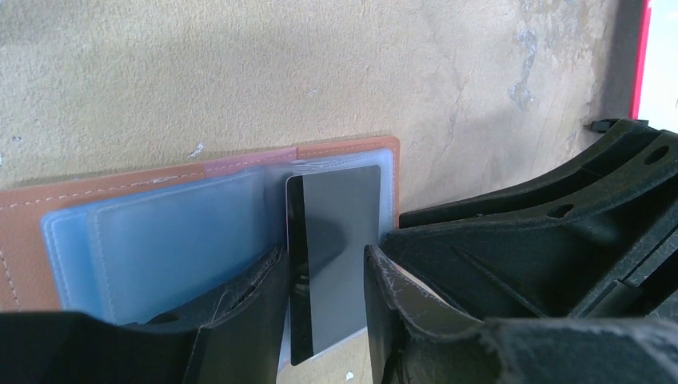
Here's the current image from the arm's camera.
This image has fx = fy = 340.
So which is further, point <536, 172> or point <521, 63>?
point <536, 172>
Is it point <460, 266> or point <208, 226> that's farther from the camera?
point <460, 266>
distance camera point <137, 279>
121 mm
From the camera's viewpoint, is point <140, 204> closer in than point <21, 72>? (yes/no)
no
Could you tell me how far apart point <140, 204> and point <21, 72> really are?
48 mm
